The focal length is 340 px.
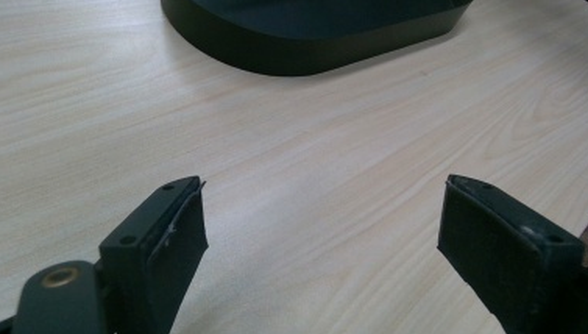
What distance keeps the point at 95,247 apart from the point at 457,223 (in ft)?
0.435

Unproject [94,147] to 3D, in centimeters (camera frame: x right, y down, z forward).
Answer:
(-9.5, -0.9, 15.8)

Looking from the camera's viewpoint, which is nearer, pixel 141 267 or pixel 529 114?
pixel 141 267

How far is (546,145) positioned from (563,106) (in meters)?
0.069

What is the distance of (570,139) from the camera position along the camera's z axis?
10.55 inches

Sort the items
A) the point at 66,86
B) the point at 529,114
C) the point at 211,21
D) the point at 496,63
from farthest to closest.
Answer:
the point at 496,63
the point at 529,114
the point at 211,21
the point at 66,86

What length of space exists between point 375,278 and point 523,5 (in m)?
0.413

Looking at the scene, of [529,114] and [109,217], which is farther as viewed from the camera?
[529,114]

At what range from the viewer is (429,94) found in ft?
0.827

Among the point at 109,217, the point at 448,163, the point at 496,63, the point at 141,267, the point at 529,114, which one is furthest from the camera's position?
the point at 496,63

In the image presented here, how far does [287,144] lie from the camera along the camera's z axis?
0.190 meters

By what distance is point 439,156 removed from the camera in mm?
216

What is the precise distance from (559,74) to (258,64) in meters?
0.301

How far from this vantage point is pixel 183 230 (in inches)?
3.19

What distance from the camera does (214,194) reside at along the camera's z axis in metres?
0.161

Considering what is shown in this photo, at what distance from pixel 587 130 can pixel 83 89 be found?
0.370m

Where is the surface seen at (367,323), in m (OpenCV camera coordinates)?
(0.032, 0.068, 0.145)

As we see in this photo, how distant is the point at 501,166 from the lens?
0.227 meters

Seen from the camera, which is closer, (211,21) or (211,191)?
(211,191)

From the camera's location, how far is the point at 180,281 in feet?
0.260

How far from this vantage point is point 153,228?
69 millimetres

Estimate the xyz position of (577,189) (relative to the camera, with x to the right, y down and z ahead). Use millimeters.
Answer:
(197, 16, 235)

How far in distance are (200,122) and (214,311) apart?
9.8cm
